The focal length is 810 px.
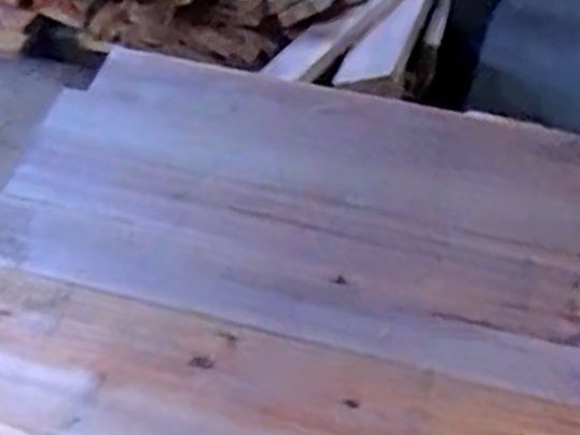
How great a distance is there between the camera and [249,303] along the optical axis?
668mm

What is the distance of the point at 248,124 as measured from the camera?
0.80 meters

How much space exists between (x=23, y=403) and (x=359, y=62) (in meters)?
0.72

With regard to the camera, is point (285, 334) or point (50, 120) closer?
point (285, 334)

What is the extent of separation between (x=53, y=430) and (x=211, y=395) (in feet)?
0.39

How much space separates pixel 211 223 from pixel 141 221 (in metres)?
0.06

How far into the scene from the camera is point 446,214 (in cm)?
77.1

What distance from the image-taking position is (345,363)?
63.8 cm

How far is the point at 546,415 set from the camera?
2.002 ft

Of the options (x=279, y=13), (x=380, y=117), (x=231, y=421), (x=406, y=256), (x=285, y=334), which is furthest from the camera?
(x=279, y=13)

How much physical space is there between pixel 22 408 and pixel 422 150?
45.2cm

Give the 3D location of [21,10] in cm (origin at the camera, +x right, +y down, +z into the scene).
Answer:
(-40.0, -30.9, 119.9)

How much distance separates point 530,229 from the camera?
2.477 feet

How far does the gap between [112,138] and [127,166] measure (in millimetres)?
42

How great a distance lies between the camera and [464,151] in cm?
81.9

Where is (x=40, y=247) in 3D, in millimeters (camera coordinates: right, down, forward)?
(-214, 25, 681)

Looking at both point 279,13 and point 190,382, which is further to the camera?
point 279,13

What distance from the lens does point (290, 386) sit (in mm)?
620

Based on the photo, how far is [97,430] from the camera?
1.872 feet

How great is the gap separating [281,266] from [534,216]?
24.4cm

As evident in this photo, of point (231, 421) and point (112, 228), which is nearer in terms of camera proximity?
point (231, 421)

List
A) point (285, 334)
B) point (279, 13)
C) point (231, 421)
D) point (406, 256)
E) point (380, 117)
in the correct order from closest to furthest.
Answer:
point (231, 421), point (285, 334), point (406, 256), point (380, 117), point (279, 13)

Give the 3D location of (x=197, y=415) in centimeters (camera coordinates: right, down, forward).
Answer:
(-6.7, 14.5, 58.2)
